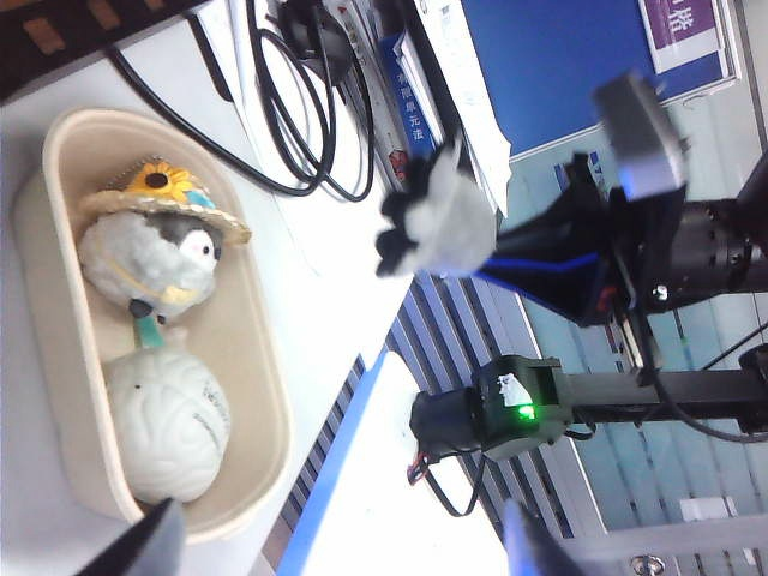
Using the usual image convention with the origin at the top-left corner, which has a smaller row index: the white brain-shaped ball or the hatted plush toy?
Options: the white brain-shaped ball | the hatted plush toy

the hatted plush toy

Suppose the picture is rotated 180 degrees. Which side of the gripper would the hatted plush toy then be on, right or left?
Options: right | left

right

